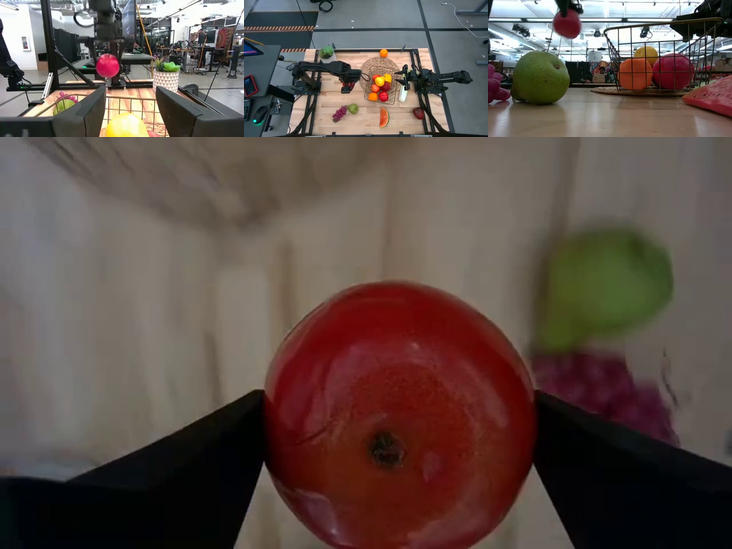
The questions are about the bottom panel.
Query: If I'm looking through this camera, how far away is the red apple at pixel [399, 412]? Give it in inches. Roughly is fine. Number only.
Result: 4
